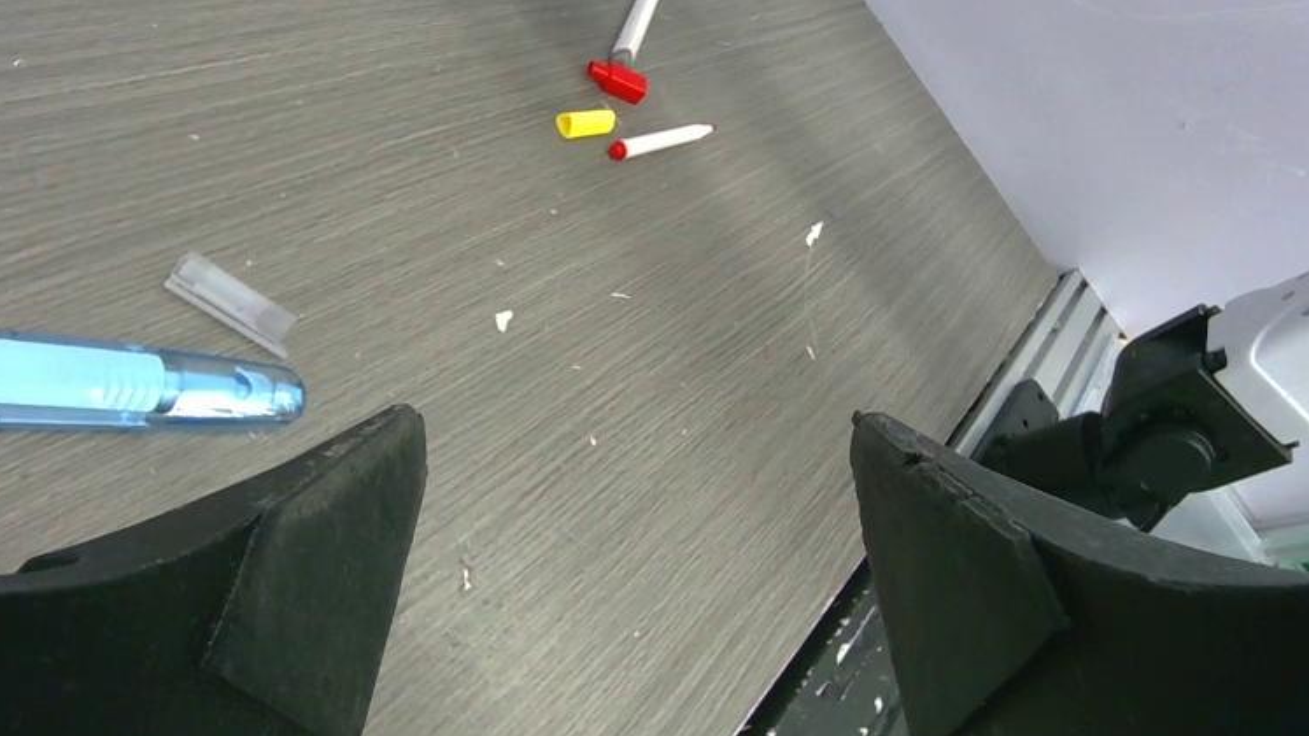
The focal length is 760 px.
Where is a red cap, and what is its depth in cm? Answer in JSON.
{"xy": [621, 83], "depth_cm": 40.9}
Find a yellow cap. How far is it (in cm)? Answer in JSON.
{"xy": [580, 123], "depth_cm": 38.2}
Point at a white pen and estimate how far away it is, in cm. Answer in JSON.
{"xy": [631, 148], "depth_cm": 39.6}
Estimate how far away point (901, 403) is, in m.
0.45
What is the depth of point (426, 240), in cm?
31.1
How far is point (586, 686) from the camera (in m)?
0.27
